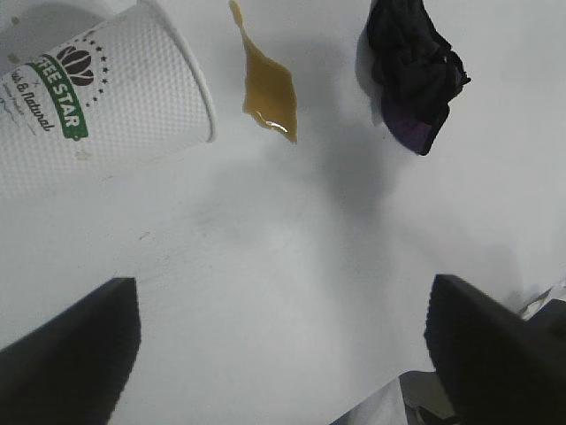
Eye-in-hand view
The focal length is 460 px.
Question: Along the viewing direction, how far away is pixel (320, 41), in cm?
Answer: 34.5cm.

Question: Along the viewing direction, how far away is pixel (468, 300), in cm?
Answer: 10.3cm.

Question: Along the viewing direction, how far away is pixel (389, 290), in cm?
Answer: 42.2cm.

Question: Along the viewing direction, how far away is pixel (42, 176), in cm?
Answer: 20.9cm.

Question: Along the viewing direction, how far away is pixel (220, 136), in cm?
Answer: 31.7cm.

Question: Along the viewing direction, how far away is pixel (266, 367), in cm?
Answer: 37.4cm.

